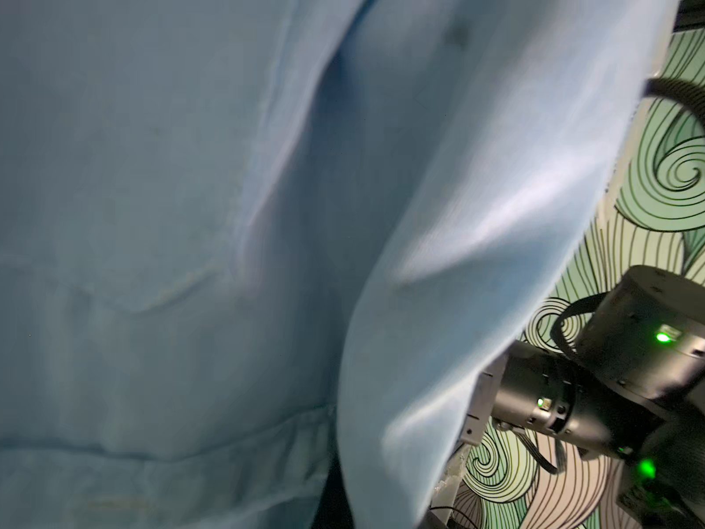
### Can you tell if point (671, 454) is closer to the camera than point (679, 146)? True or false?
true

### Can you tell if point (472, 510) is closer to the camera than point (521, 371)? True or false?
false

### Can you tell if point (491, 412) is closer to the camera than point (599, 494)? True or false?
true

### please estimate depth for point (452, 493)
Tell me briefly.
About 24.8 inches from the camera.

